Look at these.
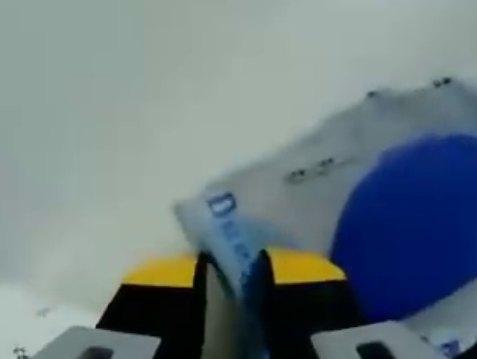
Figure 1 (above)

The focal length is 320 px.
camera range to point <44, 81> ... 15 centimeters
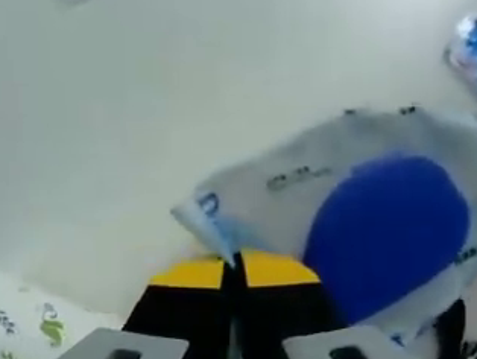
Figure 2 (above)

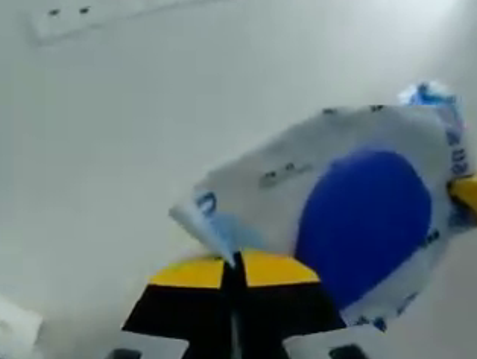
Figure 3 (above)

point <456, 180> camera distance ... 19 centimeters
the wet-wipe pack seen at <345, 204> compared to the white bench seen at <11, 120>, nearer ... the wet-wipe pack
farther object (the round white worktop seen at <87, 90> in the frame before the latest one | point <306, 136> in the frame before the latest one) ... the round white worktop seen at <87, 90> in the frame before the latest one
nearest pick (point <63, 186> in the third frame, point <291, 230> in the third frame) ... point <291, 230> in the third frame
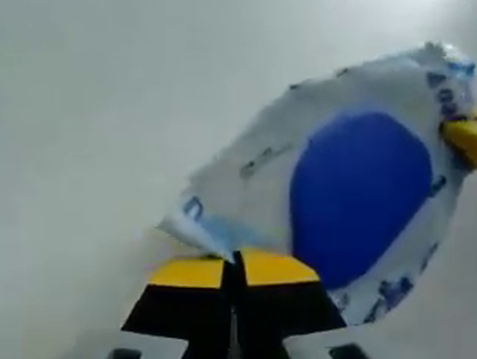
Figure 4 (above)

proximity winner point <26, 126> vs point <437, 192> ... point <26, 126>
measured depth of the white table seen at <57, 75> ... 15 centimeters
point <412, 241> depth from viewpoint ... 17 centimeters
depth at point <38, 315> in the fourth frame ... 12 centimeters
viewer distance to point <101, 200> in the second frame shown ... 18 centimeters
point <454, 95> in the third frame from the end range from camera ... 26 centimeters
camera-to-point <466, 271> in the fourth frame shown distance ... 22 centimeters
